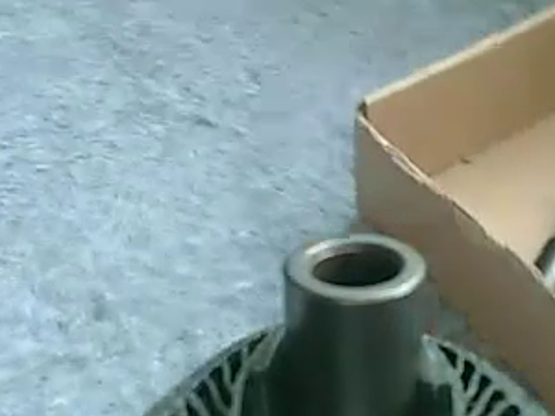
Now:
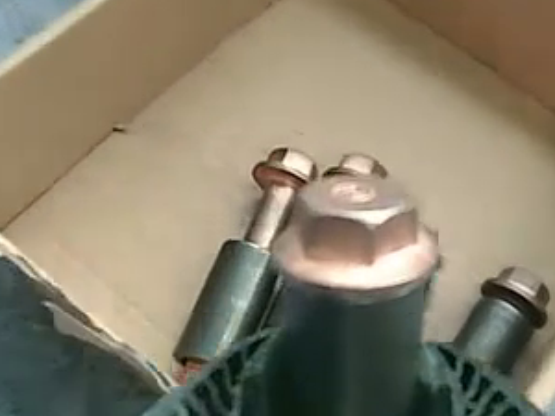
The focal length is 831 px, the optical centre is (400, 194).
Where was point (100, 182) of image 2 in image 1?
[447, 191]
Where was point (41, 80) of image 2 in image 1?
[439, 96]
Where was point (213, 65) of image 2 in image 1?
[532, 130]
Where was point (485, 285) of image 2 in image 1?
out of view
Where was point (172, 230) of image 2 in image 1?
[499, 230]
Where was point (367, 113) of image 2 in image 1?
out of view
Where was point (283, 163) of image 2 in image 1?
out of view
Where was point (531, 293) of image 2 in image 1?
out of view
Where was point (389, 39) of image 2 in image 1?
out of view
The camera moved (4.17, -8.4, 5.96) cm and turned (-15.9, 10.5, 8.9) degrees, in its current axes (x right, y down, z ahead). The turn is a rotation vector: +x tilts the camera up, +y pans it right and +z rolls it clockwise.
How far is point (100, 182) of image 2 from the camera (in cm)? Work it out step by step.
Same point in image 1: (447, 191)
Lens distortion: small
Without the rotation = (447, 191) rotated by (15.9, -10.5, -8.9) degrees = (273, -42)
Parallax in y = -42 - 182 = -224 px
Pixels from centre = -42 - 194 = -236 px
Depth = (focal length × move down - pixels from centre × move ahead) / parallax = (831 × (-8.4) - (-236) × 5.96) / (-224) = (-6980.4 - (-1406.56)) / (-224) = -5573.84 / (-224) = 24.9 cm
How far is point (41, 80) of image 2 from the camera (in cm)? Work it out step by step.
Same point in image 1: (439, 96)
Lens distortion: small
Without the rotation = (439, 96) rotated by (15.9, -10.5, -8.9) degrees = (246, -147)
Parallax in y = -147 - 80 = -227 px
Pixels from centre = -147 - 194 = -341 px
Depth = (focal length × move down - pixels from centre × move ahead) / parallax = (831 × (-8.4) - (-341) × 5.96) / (-227) = (-6980.4 - (-2032.36)) / (-227) = -4948.04 / (-227) = 21.8 cm
